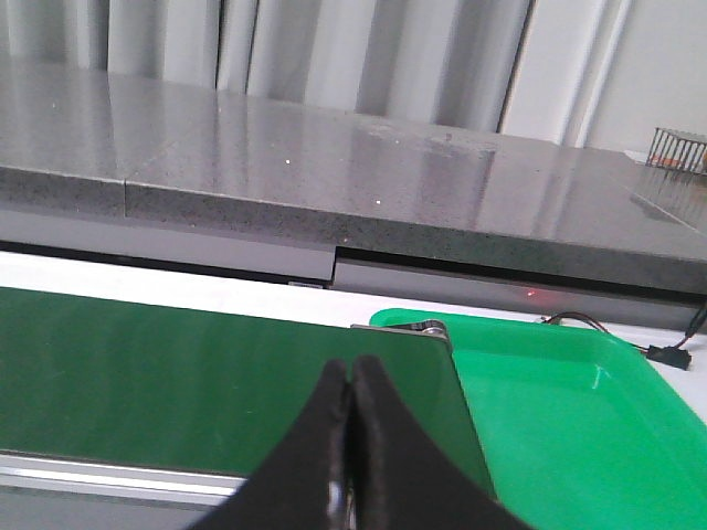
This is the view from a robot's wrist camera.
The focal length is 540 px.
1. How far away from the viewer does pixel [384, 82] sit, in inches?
43.5 in
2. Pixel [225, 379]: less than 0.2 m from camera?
no
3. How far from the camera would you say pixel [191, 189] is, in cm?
55.4 cm
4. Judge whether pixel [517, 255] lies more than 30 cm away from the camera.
yes
